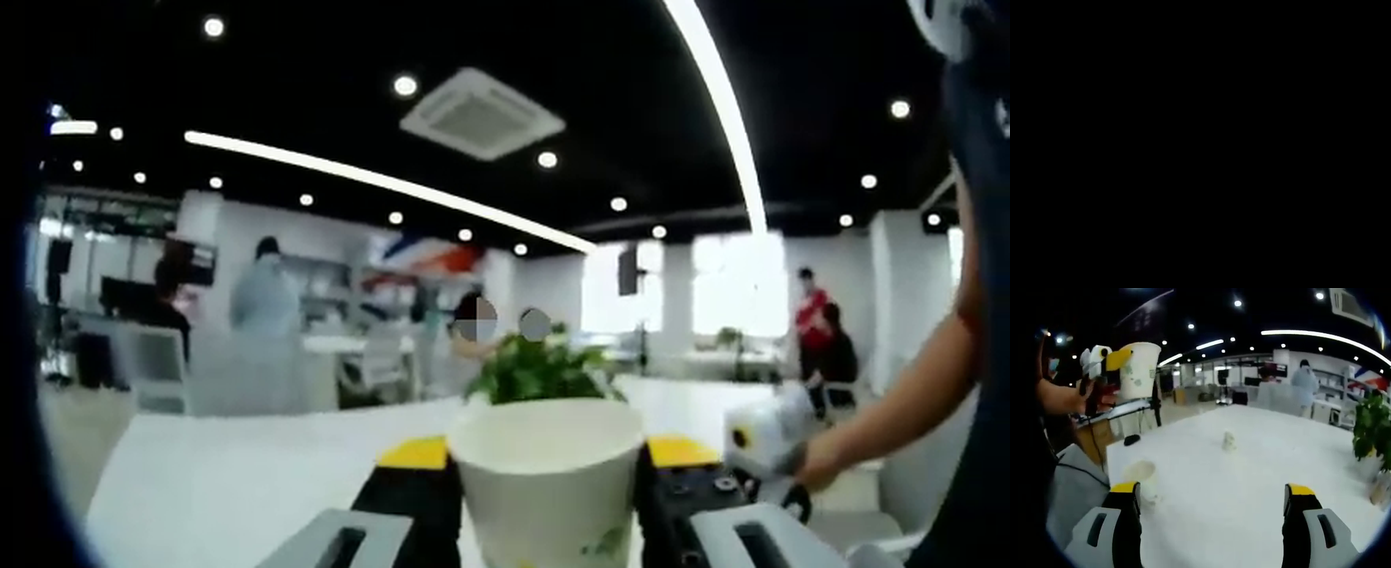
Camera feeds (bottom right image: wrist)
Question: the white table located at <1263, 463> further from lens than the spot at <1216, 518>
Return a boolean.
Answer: True

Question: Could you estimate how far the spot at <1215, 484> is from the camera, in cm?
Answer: Somewhere near 30.3 cm.

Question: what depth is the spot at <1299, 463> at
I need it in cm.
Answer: Around 32.5 cm.

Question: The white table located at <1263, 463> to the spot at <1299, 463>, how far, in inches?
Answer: About 5.4 in.

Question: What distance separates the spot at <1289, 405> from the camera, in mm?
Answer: I'd say 879 mm.

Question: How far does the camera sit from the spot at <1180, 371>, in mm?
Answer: The spot at <1180, 371> sits about 5597 mm away.

